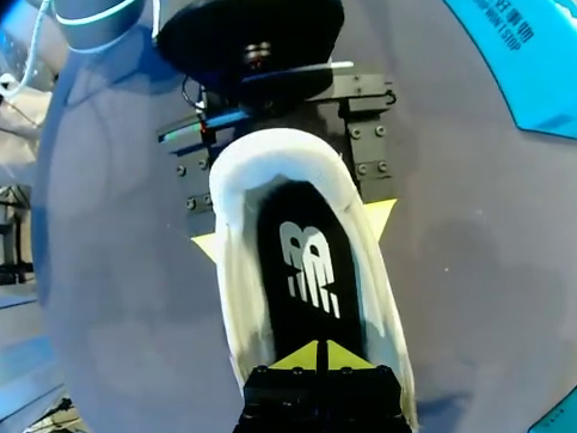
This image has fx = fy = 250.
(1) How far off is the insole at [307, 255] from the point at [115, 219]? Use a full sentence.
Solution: In the real scene, the point at [115, 219] and the insole at [307, 255] are separated by 0.189 metres, point to point.
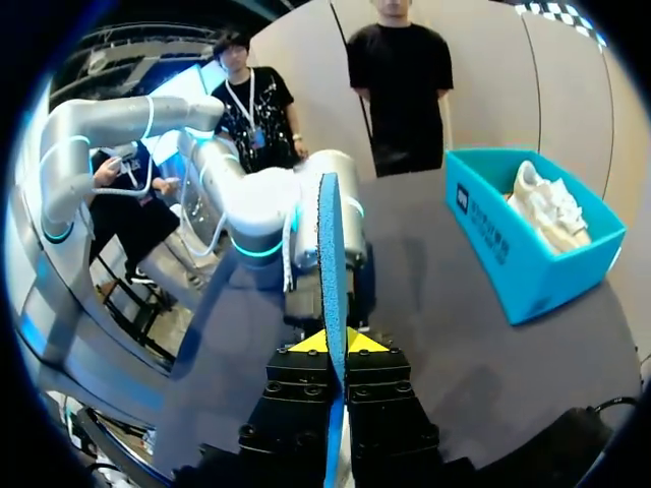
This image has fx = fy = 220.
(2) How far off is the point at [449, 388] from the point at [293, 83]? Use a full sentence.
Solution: In the real scene, the point at [293, 83] and the point at [449, 388] are separated by 1.790 metres, point to point.
